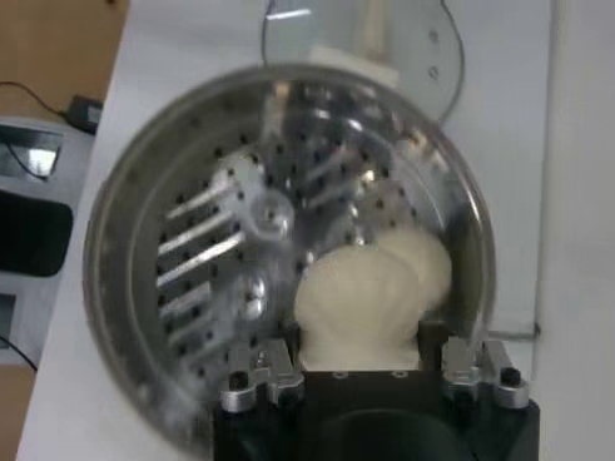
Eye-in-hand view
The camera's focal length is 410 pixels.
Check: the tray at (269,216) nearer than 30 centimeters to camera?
no
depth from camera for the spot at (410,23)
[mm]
around 576 millimeters
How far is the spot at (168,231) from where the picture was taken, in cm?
around 36 centimeters
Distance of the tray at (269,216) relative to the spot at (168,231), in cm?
around 9 centimeters
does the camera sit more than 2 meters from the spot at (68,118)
no
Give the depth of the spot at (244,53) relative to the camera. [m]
around 0.55 meters
